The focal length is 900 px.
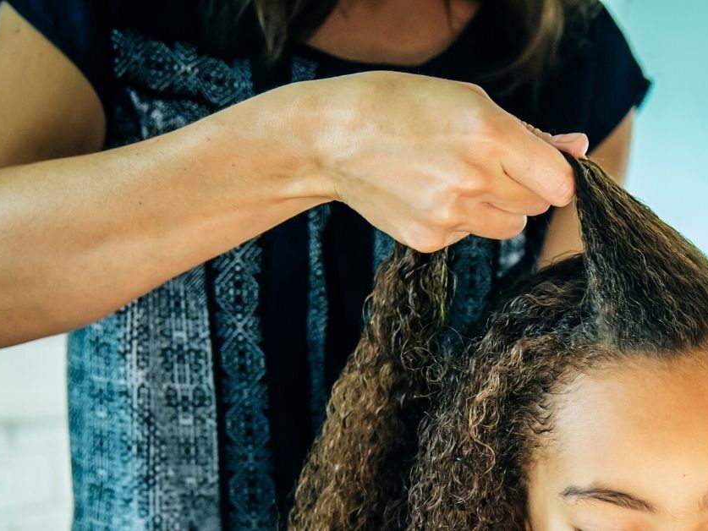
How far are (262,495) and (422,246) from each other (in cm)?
33

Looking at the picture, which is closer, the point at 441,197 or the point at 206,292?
the point at 441,197

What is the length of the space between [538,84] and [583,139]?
252mm

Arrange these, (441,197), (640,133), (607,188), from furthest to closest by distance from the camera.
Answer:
(640,133) → (607,188) → (441,197)

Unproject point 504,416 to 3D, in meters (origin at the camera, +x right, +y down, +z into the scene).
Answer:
(0.12, 0.12, 0.70)

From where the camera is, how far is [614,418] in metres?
0.64

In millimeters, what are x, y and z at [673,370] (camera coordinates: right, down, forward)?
(223, 74, 641)

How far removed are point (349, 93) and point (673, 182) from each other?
3.59ft

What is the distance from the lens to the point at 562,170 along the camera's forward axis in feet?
1.65

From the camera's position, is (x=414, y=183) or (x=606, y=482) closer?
(x=414, y=183)

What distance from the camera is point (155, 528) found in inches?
28.7

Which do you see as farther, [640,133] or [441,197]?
[640,133]

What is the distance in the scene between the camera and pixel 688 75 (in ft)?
5.04

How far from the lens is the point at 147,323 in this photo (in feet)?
2.38

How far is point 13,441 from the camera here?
1.29m

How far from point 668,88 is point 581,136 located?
1086mm

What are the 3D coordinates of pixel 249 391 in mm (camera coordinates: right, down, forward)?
(-86, 105, 739)

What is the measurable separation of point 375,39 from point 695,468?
1.37ft

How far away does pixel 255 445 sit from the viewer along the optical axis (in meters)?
0.75

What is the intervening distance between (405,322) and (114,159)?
257 mm

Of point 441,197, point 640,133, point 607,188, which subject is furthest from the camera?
point 640,133

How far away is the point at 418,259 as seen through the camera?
0.67m

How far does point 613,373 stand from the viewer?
2.15ft
